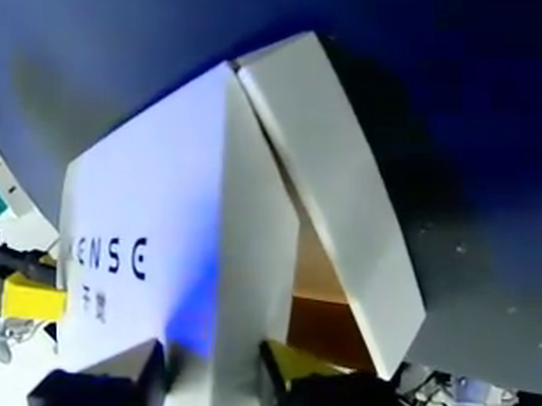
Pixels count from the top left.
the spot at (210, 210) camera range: 4.2 in
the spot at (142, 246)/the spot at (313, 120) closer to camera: The spot at (313, 120)
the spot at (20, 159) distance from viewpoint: 19.4 in
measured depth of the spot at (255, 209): 4.5 in
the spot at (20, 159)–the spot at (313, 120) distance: 22.1 in
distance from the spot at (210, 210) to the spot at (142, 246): 1.9 in
